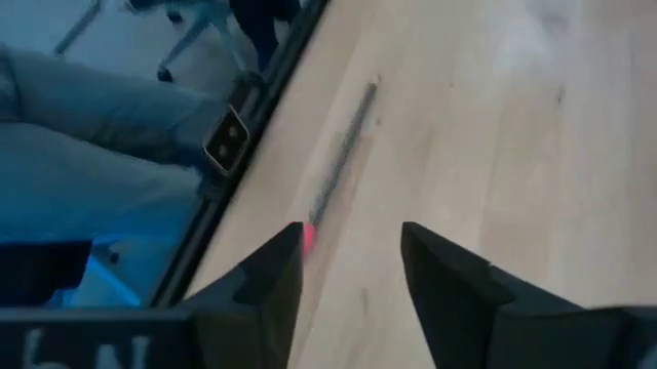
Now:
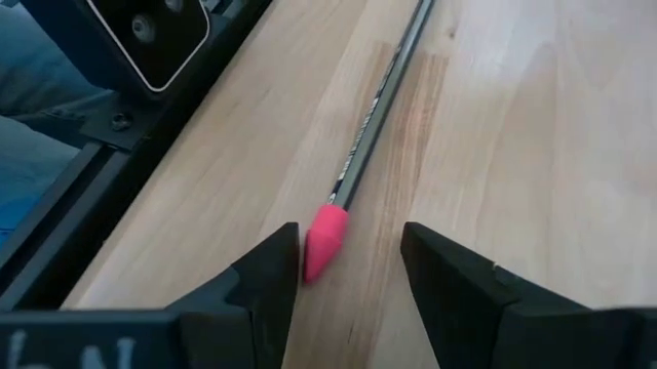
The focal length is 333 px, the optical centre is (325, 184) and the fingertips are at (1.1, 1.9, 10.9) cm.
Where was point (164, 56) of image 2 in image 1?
[231, 157]
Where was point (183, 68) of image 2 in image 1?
[239, 160]
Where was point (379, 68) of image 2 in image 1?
[336, 147]
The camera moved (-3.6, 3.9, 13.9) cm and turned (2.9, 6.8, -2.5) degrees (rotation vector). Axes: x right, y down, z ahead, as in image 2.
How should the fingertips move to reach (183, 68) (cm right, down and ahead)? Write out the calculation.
Same point in image 1: (239, 160)
Lens distortion: small
Corrected for the turn = (239, 160) rotated by (-2.9, -6.8, 2.5) degrees = (196, 172)
Disparity in y = 172 - 68 = 104 px
Pixels from centre = 172 - 184 = -12 px
Depth = (focal length * move down - pixels from centre * move ahead) / disparity = (333 * 3.9 - (-12) * 13.9) / 104 = (1298.7 - (-166.8)) / 104 = 1465.5 / 104 = 14.1 cm
Right of the camera = (x - centre x) * depth / focal length = (183 - 325) * 14.1 / 333 = -6.0 cm
Down from the camera = (y - centre y) * depth / focal length = (68 - 184) * 14.1 / 333 = -4.9 cm
From the fingertips = (right, down, depth) - fingertips = (-6.0, -4.9, 14.1) - (1.1, 1.9, 10.9) = (-7.1, -6.8, 3.2) cm
Between the fingers? no
